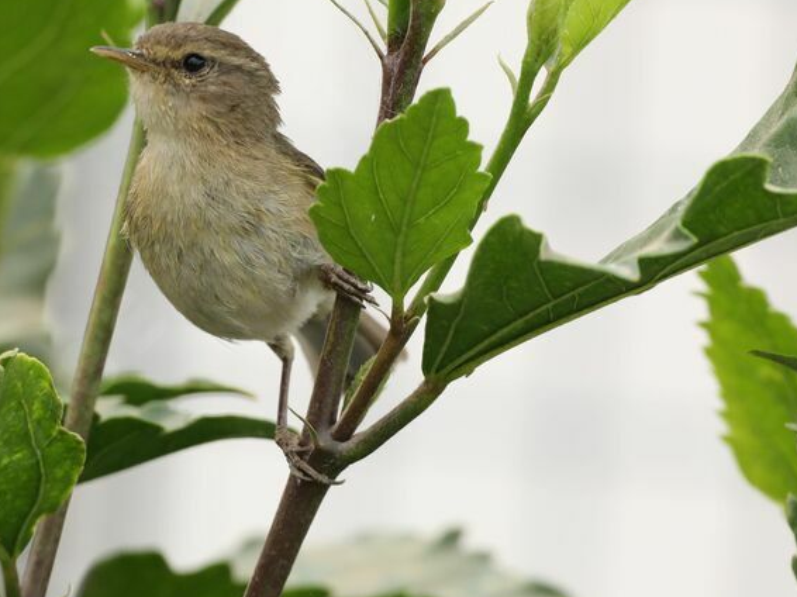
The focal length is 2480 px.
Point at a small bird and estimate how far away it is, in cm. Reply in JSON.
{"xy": [230, 200], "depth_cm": 39.6}
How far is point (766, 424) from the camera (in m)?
0.323
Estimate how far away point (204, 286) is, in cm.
38.6
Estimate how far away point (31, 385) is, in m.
0.277
